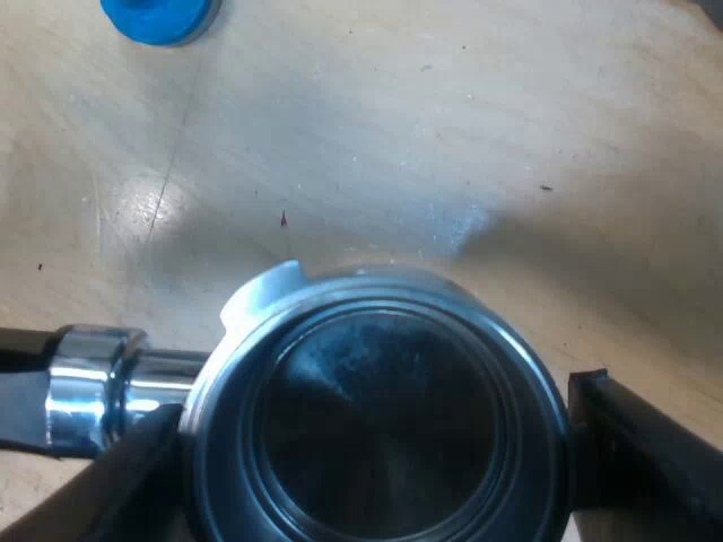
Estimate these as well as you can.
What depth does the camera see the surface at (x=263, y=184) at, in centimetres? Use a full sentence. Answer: From the lens, the surface at (x=263, y=184) is about 28.1 cm away.
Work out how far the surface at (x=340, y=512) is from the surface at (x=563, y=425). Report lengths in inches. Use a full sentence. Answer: In the real scene, the surface at (x=340, y=512) and the surface at (x=563, y=425) are separated by 1.7 in, point to point.
